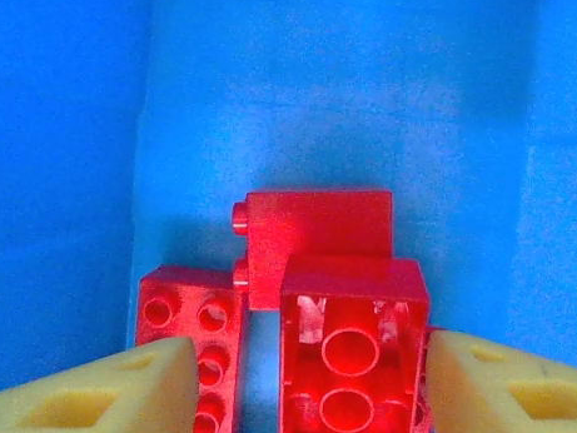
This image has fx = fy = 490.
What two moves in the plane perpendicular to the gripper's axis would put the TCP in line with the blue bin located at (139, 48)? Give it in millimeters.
It's 54 millimeters left and 42 millimeters up in the gripper's frame.

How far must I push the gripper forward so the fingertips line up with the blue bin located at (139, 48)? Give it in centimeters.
That'd be 8.7 centimeters.

